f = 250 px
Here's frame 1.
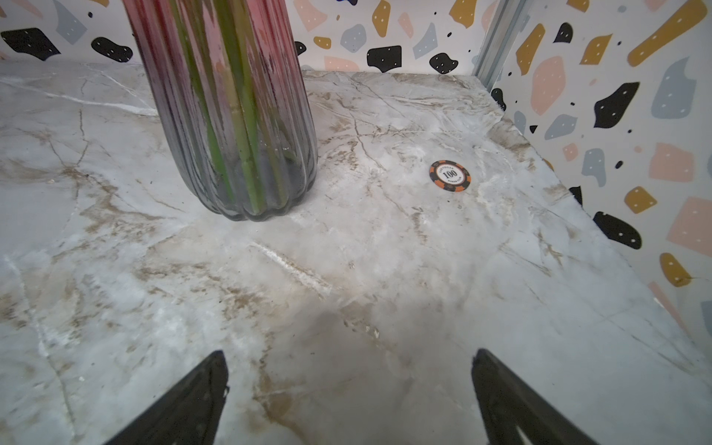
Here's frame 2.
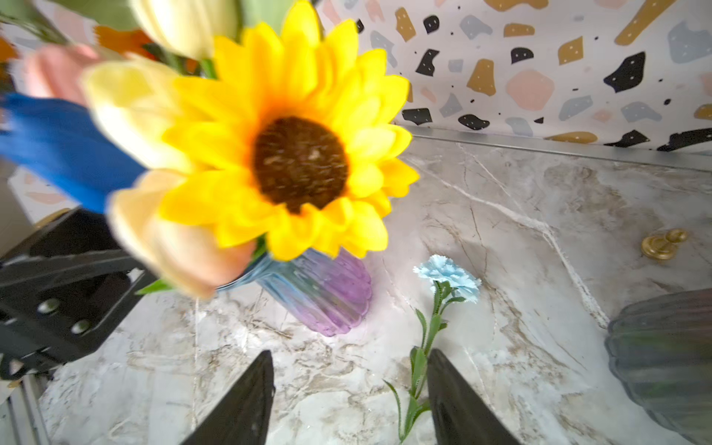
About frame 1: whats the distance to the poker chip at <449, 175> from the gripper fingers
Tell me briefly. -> Approximately 7.8 inches.
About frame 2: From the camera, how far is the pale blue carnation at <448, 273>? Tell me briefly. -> The depth is 10.8 inches.
